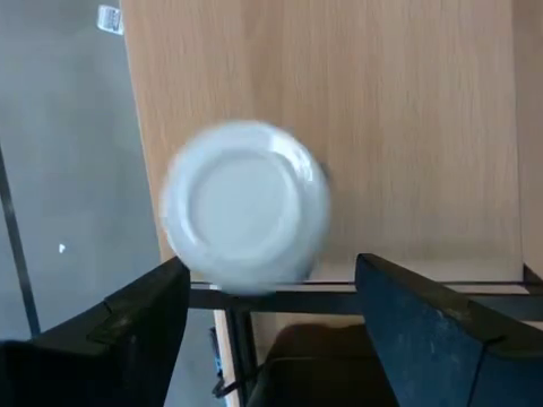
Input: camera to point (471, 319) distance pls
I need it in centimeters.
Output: Approximately 6.8 cm.
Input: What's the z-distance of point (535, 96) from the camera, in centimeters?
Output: Around 28.4 cm.
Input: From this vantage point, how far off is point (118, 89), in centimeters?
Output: Looks like 135.2 cm.
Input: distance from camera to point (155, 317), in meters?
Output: 0.070 m from the camera.
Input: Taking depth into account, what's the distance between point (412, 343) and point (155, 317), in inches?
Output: Straight line: 2.2 in.
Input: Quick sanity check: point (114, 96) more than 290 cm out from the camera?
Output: No.
